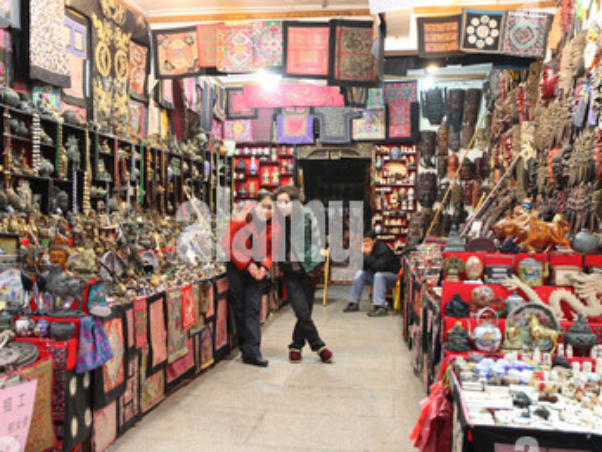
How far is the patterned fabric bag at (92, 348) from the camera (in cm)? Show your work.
Endpoints: (91, 315), (86, 372)
True size: about 26.7 cm
Apparent size = sqrt((91 - 86)^2 + (372 - 315)^2) = 57 px
Focal length: about 600 px
Depth = focal length * true size / apparent size = 600 * 26.7 / 57 = 281.1 cm
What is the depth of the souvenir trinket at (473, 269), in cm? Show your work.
Endpoints: (473, 255), (473, 280)
True size: about 13.5 cm
Apparent size = 280 - 255 = 25 px
Depth = focal length * true size / apparent size = 600 * 13.5 / 25 = 324.0 cm
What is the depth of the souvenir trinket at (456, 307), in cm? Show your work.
Endpoints: (456, 293), (456, 318)
True size: about 13.0 cm
Apparent size = 318 - 293 = 25 px
Depth = focal length * true size / apparent size = 600 * 13.0 / 25 = 312.0 cm
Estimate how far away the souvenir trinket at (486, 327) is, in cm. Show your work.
Endpoints: (486, 306), (486, 353)
True size: about 20.8 cm
Apparent size = 353 - 306 = 47 px
Depth = focal length * true size / apparent size = 600 * 20.8 / 47 = 265.5 cm
